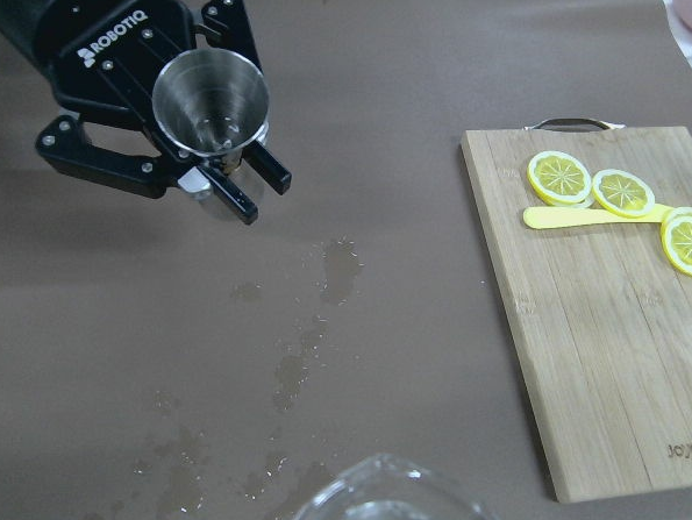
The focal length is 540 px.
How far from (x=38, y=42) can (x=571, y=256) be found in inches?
16.18

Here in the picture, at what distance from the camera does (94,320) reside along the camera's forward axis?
40.6cm

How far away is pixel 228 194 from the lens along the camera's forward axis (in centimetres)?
26.7

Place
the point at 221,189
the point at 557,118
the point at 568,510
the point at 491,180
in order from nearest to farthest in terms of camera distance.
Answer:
1. the point at 221,189
2. the point at 568,510
3. the point at 491,180
4. the point at 557,118

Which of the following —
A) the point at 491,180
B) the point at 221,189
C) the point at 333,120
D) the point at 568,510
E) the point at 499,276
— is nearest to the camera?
the point at 221,189

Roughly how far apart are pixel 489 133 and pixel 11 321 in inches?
17.29

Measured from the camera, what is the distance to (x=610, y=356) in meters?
0.42

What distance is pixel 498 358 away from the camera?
0.43m

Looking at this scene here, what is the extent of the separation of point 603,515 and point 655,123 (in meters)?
0.41

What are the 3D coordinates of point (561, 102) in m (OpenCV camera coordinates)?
(0.228, -0.167, 0.572)

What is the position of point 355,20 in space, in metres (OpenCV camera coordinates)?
(0.010, -0.268, 0.601)

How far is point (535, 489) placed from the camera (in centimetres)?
38.5

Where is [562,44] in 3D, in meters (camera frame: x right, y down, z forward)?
(0.248, -0.247, 0.618)

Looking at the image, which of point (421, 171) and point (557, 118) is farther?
point (557, 118)

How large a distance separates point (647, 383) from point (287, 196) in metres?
0.33

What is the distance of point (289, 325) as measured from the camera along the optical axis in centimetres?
42.2

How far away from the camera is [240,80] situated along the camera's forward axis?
23.4 centimetres

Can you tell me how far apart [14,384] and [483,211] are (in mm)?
394

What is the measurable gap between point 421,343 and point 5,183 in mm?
374

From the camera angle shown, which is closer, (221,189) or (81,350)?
(221,189)

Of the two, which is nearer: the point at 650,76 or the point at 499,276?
the point at 499,276

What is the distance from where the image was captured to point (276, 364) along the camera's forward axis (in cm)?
40.6

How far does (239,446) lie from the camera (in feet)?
1.23
